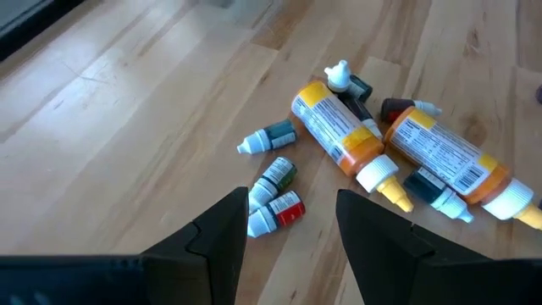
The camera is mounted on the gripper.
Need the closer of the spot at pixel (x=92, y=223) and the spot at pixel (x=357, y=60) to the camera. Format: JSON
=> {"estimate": "spot at pixel (x=92, y=223)"}
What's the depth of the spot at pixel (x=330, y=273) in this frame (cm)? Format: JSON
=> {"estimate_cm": 18.4}
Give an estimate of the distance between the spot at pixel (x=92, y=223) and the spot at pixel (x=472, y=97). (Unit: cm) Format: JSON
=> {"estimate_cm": 34.5}
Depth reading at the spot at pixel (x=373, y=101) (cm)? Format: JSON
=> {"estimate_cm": 25.6}
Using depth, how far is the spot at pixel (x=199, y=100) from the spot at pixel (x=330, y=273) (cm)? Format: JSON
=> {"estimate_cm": 19.0}
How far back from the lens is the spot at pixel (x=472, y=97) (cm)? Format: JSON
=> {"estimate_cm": 25.4}
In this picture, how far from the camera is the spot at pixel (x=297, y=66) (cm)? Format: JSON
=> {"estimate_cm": 28.2}
